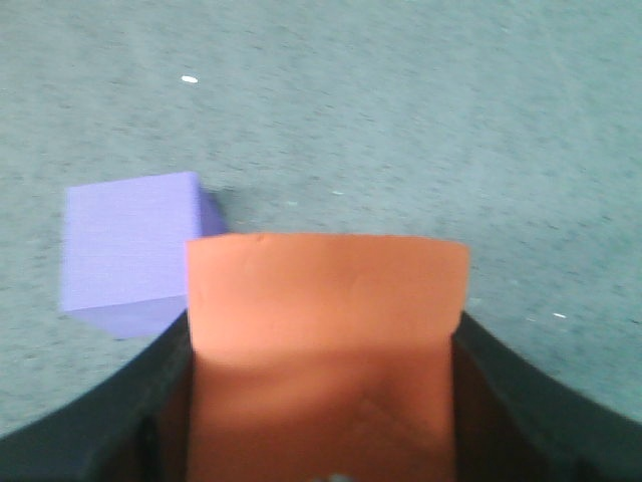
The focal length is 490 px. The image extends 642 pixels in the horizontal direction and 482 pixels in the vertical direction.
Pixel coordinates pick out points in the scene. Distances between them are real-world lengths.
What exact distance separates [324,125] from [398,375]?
24.1 centimetres

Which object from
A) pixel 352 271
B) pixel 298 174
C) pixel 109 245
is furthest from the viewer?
pixel 298 174

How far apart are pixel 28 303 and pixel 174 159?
0.375 feet

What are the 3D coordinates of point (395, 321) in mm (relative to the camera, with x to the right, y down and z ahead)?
(13, 19, 90)

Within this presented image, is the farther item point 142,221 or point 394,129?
point 394,129

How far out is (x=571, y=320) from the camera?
257mm

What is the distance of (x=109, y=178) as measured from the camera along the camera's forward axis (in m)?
0.30

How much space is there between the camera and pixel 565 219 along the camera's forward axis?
280mm

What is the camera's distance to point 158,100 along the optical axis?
1.073ft

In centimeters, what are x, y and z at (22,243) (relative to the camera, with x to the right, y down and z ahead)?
(-17.5, 1.5, 29.0)

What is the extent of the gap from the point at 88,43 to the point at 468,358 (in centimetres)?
35.7

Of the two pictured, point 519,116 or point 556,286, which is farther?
point 519,116

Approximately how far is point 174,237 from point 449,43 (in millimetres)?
230

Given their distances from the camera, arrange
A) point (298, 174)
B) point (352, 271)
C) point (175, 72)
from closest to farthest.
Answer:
1. point (352, 271)
2. point (298, 174)
3. point (175, 72)

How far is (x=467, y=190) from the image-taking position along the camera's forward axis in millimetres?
290

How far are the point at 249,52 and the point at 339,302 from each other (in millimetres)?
290

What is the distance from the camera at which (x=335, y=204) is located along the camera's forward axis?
0.952 feet

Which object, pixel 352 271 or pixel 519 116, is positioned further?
pixel 519 116

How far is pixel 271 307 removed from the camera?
8.7 centimetres

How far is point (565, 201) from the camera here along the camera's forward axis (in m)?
0.28

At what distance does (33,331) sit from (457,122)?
0.27 metres

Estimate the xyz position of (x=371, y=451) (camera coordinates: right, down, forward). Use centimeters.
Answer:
(0.9, 4.1, 8.7)

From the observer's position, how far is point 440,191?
0.29 meters
